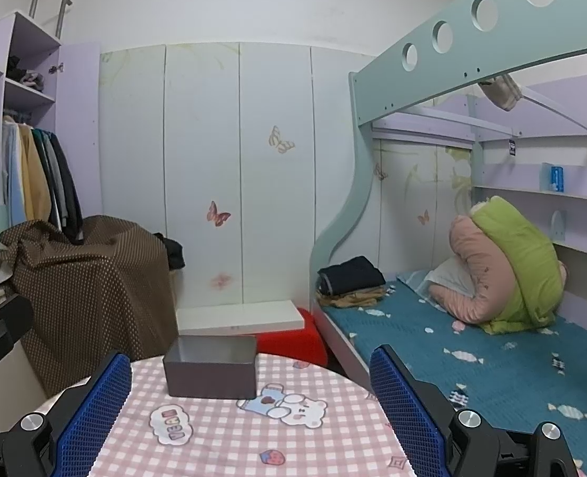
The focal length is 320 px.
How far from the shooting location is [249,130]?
1676 millimetres

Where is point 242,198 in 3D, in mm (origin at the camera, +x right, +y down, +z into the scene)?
(-267, -217, 1720)

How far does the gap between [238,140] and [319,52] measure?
0.739 meters

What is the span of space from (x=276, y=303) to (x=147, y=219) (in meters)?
0.847

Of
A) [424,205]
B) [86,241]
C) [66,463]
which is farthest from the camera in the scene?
[424,205]

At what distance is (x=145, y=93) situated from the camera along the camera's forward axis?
1513 mm

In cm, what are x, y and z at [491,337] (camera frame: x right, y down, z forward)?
(89.3, 40.3, 119.4)

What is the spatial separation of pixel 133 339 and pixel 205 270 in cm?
83.8

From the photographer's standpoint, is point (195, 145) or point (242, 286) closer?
point (195, 145)

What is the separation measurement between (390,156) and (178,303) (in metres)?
1.505

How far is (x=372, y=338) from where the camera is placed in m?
1.270

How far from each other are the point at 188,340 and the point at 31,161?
1140 millimetres

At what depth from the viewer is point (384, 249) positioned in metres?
1.940

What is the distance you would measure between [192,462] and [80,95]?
1794 mm

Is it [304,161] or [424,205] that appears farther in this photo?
[424,205]

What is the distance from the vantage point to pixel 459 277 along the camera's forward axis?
4.899 feet

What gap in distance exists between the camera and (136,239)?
1.164 metres

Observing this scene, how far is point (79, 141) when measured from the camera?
1.394 m

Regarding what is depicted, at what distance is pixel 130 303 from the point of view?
2.977ft

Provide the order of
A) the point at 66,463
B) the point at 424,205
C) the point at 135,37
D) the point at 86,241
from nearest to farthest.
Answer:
the point at 66,463
the point at 86,241
the point at 135,37
the point at 424,205

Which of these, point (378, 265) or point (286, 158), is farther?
point (378, 265)

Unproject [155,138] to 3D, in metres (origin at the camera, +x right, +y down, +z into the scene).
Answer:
(-0.713, -0.550, 1.565)

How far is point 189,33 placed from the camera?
1.528 meters
